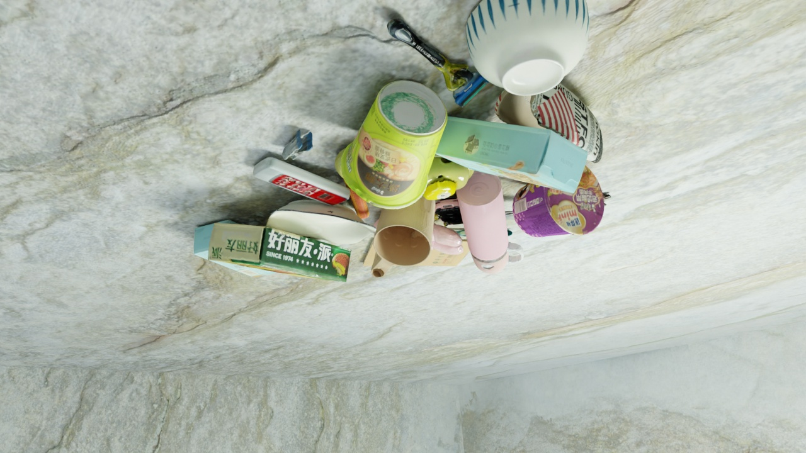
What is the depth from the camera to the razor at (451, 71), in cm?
59.0
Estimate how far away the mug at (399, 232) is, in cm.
87.0
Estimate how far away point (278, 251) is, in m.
0.947
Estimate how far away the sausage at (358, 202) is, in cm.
88.7
